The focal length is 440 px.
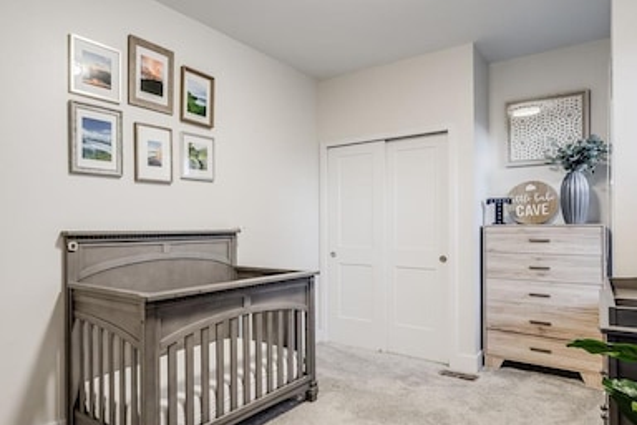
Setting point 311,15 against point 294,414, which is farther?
point 311,15

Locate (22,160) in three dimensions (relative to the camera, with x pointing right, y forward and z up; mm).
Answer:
(-1445, 1919, 256)

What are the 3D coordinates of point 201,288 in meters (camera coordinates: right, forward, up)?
(-0.56, 2.00, -0.36)

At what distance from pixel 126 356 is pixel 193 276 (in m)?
0.93

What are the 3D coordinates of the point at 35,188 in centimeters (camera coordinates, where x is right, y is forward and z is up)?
(-141, 197, 12)

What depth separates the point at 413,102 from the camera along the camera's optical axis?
3979mm

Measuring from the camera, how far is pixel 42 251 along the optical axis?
1986 mm

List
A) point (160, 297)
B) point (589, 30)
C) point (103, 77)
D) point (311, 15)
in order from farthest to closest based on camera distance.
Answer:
point (589, 30) > point (311, 15) > point (103, 77) > point (160, 297)

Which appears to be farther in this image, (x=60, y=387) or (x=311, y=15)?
(x=311, y=15)

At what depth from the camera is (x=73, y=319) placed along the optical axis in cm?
207

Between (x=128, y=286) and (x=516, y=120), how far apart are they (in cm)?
347

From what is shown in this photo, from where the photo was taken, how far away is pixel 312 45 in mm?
3627

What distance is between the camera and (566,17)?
3.42 meters

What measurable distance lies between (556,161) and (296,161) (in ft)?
6.72

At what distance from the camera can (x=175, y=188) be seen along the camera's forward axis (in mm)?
2794

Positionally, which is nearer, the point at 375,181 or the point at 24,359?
the point at 24,359

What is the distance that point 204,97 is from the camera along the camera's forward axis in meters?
3.05

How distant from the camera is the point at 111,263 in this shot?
7.52ft

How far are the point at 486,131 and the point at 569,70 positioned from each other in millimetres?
724

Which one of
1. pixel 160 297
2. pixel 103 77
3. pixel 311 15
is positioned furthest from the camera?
pixel 311 15

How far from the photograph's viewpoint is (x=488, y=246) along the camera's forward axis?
375 centimetres

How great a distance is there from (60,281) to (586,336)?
3.43m

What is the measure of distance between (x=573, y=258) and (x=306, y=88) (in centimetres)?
257
